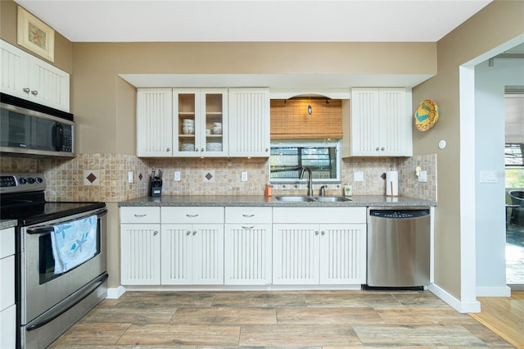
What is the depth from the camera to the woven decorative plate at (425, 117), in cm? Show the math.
Opposite edges: (426, 99), (426, 131)
Actual size across the line of sight: about 32.7 cm
Size in pixels = 131 - 99 = 32 px
Focal length: about 260 px
Distance = focal length * actual size / size in pixels = 260 * 32.7 / 32 = 265.7 cm
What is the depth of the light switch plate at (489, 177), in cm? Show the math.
Opposite edges: (479, 176), (497, 176)
Actual size across the line of sight: about 17.8 cm
Size in pixels = 497 - 479 = 18 px
Distance = focal length * actual size / size in pixels = 260 * 17.8 / 18 = 257.1 cm
